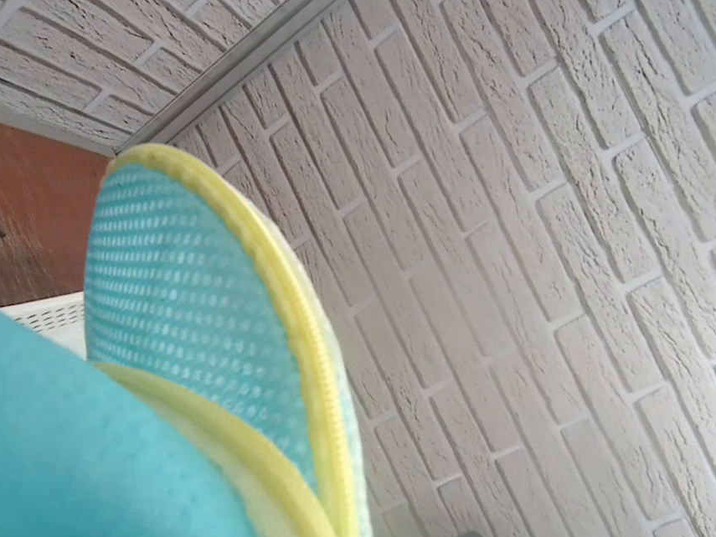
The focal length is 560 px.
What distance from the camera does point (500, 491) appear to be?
73.0cm

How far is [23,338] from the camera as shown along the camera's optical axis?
0.283 ft

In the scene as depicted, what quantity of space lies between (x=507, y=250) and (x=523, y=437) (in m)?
0.232

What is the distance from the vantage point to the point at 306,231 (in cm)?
82.5

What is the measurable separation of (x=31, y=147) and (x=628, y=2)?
71.3cm

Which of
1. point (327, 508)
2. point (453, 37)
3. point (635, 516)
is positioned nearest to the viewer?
point (327, 508)

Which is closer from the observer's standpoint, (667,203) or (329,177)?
(667,203)

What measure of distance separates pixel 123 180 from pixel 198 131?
2.564 ft

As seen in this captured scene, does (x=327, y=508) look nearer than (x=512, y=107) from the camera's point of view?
Yes

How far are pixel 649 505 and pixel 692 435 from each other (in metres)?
0.098

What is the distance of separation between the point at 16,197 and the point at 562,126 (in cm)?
63.3

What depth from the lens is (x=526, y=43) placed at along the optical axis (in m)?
0.743

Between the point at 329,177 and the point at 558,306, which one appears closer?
the point at 558,306

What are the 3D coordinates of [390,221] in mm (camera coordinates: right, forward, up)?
(44, 788, 52)

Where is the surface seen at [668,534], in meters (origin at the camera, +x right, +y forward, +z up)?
(0.394, 0.667, -0.315)

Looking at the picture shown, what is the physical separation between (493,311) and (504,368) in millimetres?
72

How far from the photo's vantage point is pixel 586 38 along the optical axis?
72.3 centimetres

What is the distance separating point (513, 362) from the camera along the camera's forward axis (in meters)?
0.732

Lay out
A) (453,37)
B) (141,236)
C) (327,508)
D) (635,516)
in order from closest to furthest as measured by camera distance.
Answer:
(327,508) → (141,236) → (635,516) → (453,37)

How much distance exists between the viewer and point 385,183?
2.600 feet

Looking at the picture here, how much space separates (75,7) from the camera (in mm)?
647

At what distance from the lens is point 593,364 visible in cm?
70.3

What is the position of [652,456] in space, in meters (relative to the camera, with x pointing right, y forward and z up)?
(0.370, 0.677, -0.222)
